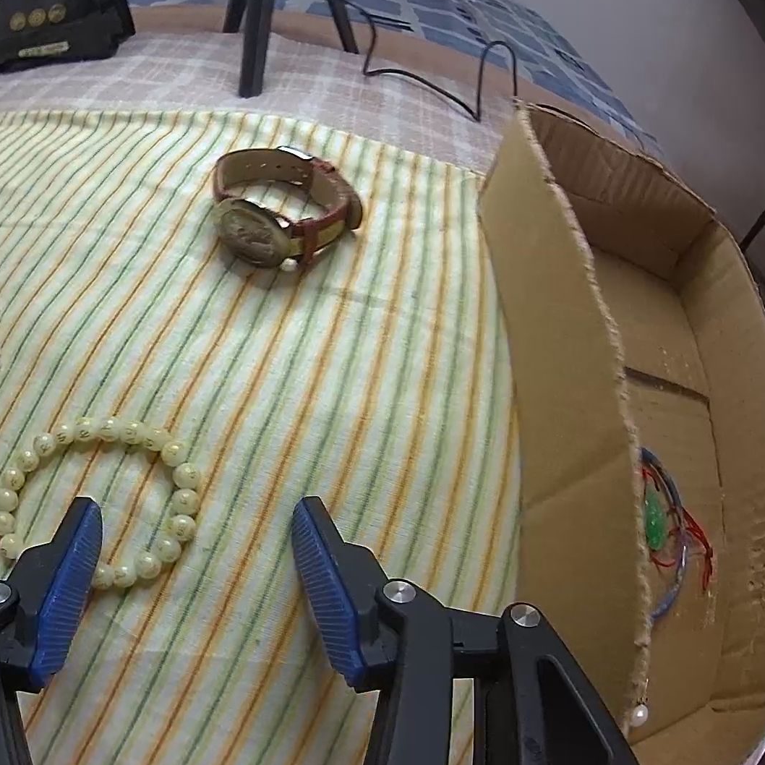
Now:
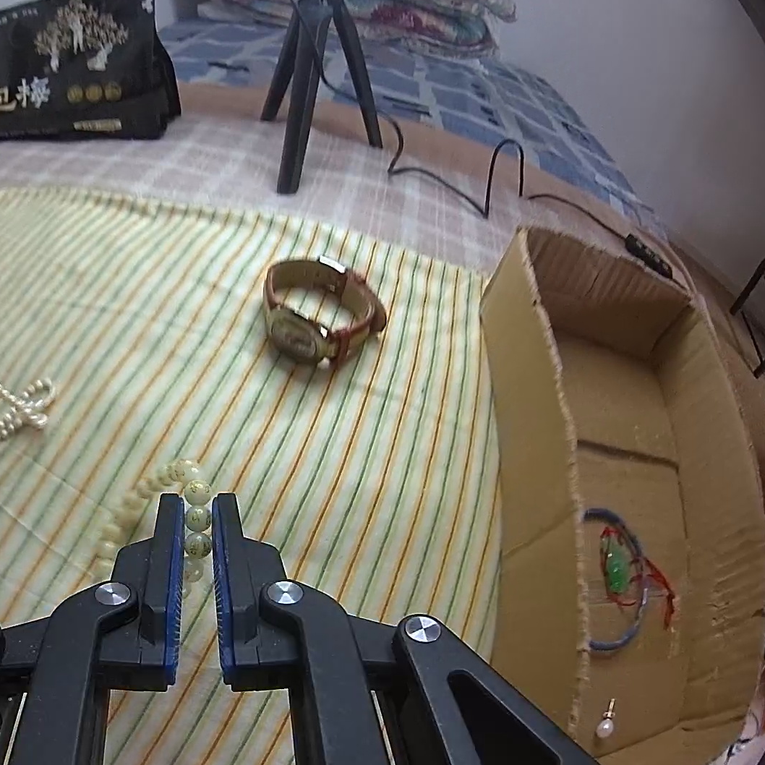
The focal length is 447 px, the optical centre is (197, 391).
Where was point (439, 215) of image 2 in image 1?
[424, 114]
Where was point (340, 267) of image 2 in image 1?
[305, 155]
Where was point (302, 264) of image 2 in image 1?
[259, 153]
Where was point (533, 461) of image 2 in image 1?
[560, 378]
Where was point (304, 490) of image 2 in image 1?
[264, 418]
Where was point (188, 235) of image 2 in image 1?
[131, 140]
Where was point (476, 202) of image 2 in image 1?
[466, 105]
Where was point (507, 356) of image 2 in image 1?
[515, 253]
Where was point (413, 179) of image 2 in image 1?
[393, 80]
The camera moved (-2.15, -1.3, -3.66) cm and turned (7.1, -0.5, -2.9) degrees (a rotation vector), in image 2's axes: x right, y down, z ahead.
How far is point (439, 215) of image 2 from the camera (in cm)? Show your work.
Same point in image 1: (424, 114)
Lens distortion: too large to triangulate
Depth ≈ 27.5 cm
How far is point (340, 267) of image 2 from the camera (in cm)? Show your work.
Same point in image 1: (305, 155)
Lens distortion: too large to triangulate
Depth ≈ 21.7 cm
